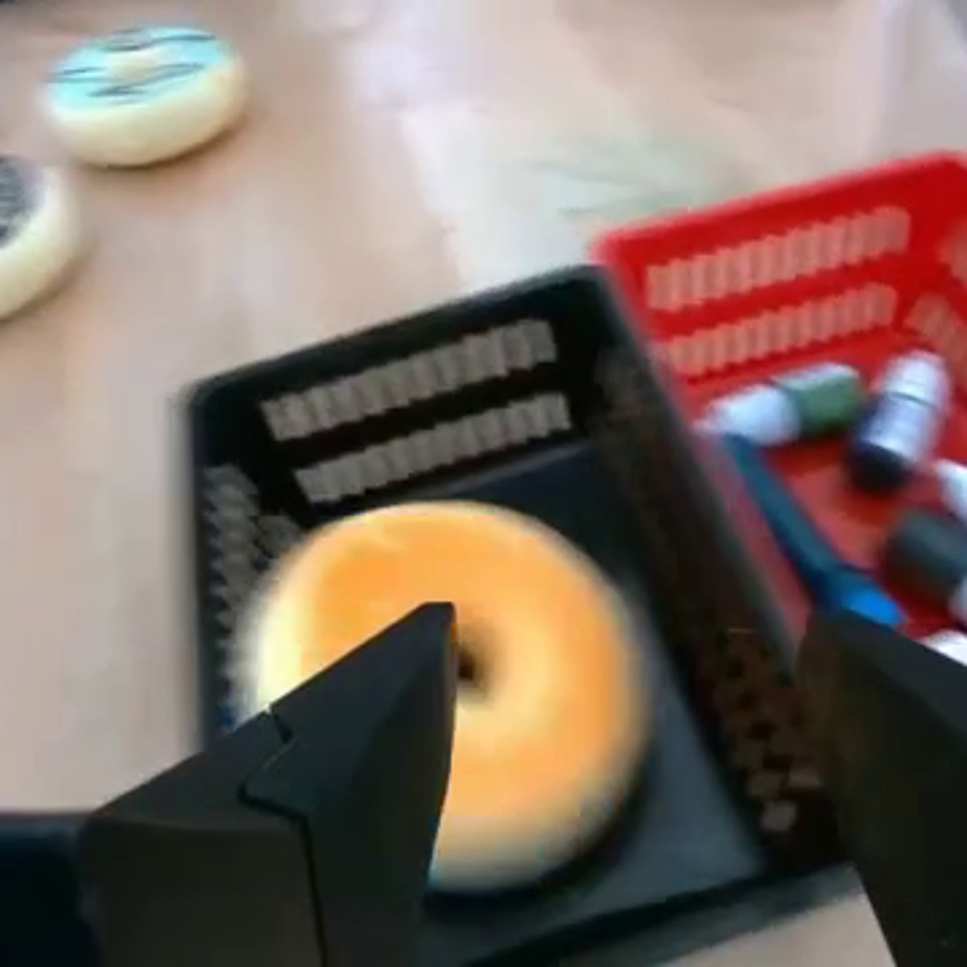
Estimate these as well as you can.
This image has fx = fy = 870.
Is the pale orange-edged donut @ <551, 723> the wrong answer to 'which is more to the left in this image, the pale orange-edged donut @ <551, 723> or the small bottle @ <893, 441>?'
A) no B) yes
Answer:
A
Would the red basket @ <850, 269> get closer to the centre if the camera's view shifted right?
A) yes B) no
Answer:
A
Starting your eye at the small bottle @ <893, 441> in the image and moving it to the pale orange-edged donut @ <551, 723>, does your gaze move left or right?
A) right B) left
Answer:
B
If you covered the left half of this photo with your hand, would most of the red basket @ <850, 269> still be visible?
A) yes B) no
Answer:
A
